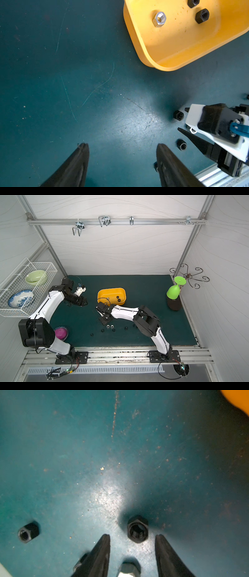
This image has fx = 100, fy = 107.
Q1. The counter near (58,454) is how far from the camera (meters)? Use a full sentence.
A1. The image puts the counter near (58,454) at a depth of 0.121 metres.

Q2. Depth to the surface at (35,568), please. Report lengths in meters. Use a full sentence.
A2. Along the camera's viewing axis, the surface at (35,568) is 0.144 metres out.

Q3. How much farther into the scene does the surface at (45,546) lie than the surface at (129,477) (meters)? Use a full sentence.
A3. The extra depth of the surface at (45,546) over the surface at (129,477) is 0.030 metres.

